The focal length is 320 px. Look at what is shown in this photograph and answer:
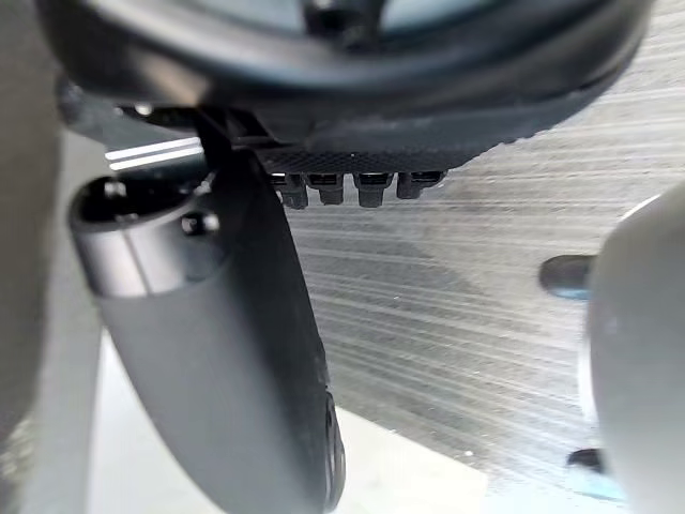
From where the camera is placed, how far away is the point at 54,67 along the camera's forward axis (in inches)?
6.38

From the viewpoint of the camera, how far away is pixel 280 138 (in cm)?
6.3

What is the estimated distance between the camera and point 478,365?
0.601 metres

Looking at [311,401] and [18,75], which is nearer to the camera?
[311,401]

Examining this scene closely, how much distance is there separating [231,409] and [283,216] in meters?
0.038

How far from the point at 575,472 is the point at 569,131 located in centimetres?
55.7

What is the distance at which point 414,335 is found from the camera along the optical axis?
26.29 inches

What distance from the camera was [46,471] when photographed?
19.6cm

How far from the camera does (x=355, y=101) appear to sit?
51 millimetres

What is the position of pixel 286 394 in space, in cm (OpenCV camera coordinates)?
(-1.2, 2.5, 6.2)

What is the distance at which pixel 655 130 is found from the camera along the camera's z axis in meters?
0.481

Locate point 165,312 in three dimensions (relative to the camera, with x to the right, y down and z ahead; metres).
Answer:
(-0.027, 0.008, 0.048)

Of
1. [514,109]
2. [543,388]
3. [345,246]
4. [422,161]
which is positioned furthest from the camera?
[345,246]

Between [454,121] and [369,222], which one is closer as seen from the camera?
[454,121]

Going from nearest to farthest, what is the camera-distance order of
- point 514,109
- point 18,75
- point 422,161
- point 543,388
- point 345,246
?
point 514,109
point 422,161
point 18,75
point 543,388
point 345,246

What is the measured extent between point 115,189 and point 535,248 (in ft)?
2.042

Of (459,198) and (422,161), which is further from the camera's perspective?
(459,198)

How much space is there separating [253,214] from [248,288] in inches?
0.51

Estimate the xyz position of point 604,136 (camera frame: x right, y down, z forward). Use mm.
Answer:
(408, -198, 515)

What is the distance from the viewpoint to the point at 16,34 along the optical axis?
13.7 cm

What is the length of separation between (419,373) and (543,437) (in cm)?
22.7

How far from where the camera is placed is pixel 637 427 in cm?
12.5

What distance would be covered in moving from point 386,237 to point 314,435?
2.137 ft
